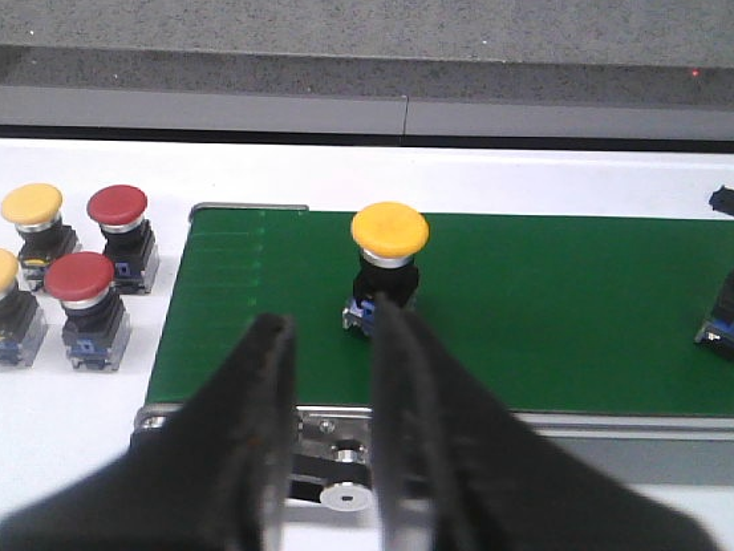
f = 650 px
the red button at x=117, y=205 width, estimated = 3.8 cm.
the red button at x=117, y=205 → the green conveyor belt at x=568, y=312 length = 29.1 cm.
